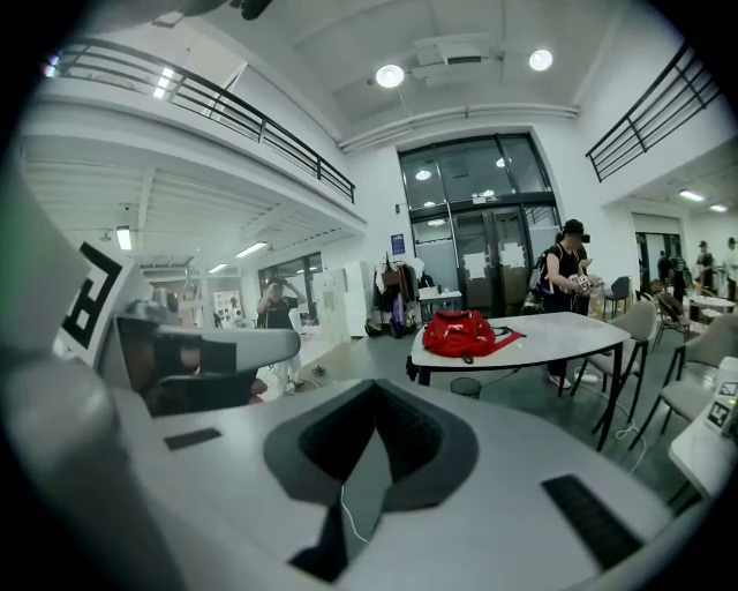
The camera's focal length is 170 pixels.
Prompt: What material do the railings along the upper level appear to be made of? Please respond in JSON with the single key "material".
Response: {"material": "metal"}

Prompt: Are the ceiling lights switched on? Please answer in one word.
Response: Yes

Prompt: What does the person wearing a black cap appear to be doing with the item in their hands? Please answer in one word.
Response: Holding

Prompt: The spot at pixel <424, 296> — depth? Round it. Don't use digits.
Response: two hundred ninety centimetres

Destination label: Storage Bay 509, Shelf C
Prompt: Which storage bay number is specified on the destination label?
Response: Storage Bay 509

